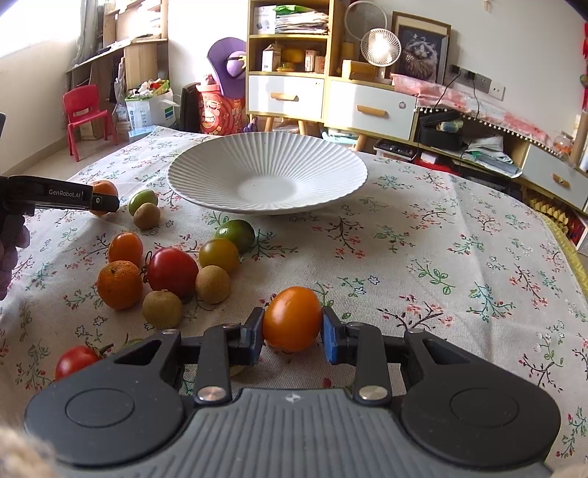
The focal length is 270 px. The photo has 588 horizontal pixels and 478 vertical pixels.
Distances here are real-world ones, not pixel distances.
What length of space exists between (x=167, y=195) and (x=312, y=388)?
262 mm

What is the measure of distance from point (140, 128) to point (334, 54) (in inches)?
45.42

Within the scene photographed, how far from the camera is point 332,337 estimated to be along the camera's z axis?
102 millimetres

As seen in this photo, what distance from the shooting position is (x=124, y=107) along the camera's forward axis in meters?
1.33

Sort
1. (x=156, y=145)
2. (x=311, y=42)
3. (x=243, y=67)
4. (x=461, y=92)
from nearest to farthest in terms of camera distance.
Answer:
(x=156, y=145) → (x=461, y=92) → (x=311, y=42) → (x=243, y=67)

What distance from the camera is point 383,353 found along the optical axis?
74 millimetres

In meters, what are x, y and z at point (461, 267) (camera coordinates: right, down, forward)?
(0.151, 0.015, 0.210)

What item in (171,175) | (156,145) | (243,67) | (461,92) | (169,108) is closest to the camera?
(171,175)

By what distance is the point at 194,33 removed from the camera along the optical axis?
47.66 inches

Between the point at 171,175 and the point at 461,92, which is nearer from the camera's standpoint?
the point at 171,175

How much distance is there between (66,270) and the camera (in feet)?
0.64

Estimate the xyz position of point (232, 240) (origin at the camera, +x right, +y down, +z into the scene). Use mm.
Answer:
(-46, -7, 211)

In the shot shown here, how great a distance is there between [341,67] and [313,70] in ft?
0.47

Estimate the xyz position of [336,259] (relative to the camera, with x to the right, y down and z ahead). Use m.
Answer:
(0.036, 0.007, 0.219)

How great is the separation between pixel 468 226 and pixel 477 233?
0.54 inches

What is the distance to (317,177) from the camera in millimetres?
298

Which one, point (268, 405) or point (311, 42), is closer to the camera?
point (268, 405)

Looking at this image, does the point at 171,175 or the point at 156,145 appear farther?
the point at 156,145

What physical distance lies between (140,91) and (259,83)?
78.0 cm

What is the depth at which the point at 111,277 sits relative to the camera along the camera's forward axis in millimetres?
159

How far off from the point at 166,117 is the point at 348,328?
173.0 cm

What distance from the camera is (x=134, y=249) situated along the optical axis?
19.7 cm

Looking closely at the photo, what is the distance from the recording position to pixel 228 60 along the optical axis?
1.07 meters
